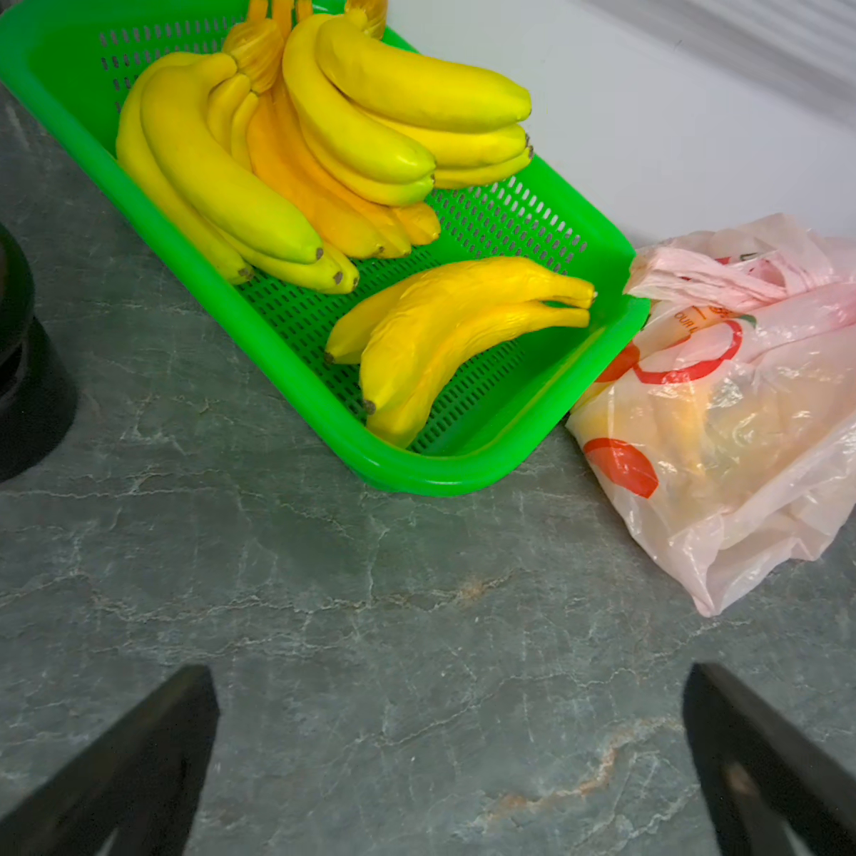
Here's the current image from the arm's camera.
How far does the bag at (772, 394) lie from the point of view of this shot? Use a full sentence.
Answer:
In camera coordinates, the bag at (772, 394) has a depth of 29.2 cm.
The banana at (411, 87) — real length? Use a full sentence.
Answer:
In the real world, the longest dimension of the banana at (411, 87) is about 13.9 cm.
